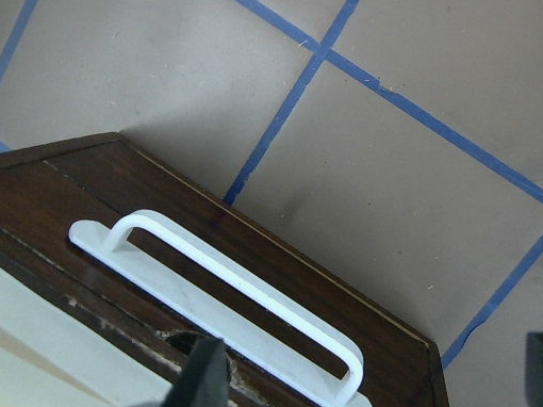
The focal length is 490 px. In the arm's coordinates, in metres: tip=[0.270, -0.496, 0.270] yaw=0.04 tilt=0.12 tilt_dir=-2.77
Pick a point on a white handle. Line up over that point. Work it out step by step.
White handle: pixel (336, 394)
Going straight down, the gripper lands at: (385, 192)
Gap right in the image ≈ -0.026 m
Gap up in the image ≈ -0.089 m
Image right, in the arm's axes = (cos(yaw), sin(yaw)) = (cos(0.04), sin(0.04)) = (0.999, 0.040)
Image up, in the arm's axes = (-sin(yaw), cos(yaw)) = (-0.040, 0.999)
Move = gap right × image right + gap up × image up = -0.026 × (0.999, 0.040) + (-0.089) × (-0.040, 0.999) = (-0.022, -0.090) m
New position = tip + move = (0.270, -0.496) + (-0.022, -0.090) = (0.248, -0.586) m
Length of the move = √((-0.022)² + (-0.090)²) = 0.093 m
Lined up already (within 0.02 m)? 0.093 ≥ 0.02, so no
